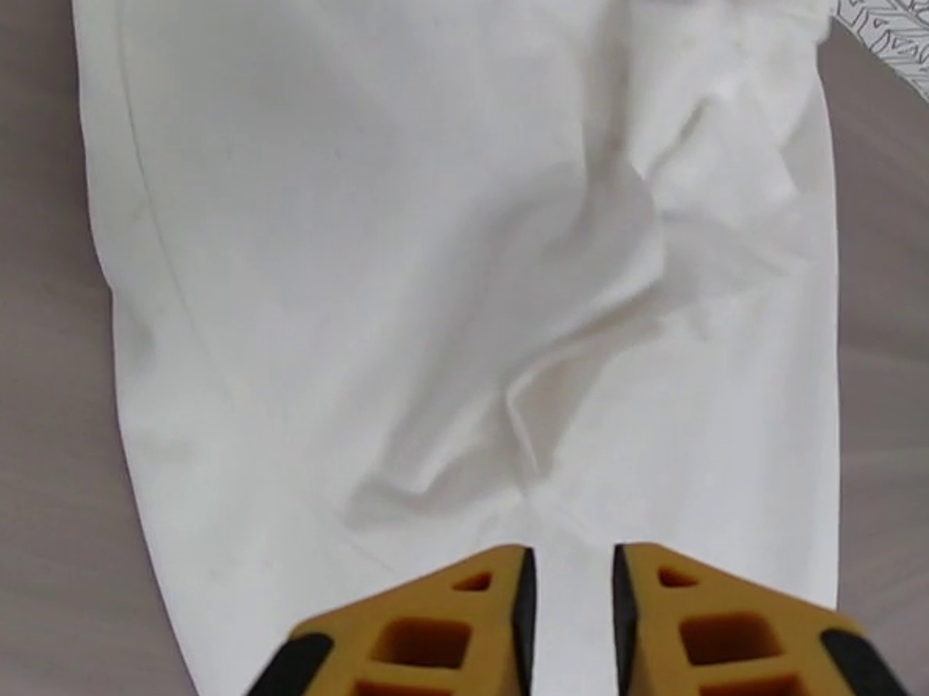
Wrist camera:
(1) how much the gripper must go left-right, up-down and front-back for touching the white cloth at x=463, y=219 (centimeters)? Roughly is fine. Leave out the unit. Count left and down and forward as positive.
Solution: 3, 0, 13
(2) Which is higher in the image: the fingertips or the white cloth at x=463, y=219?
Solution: the white cloth at x=463, y=219
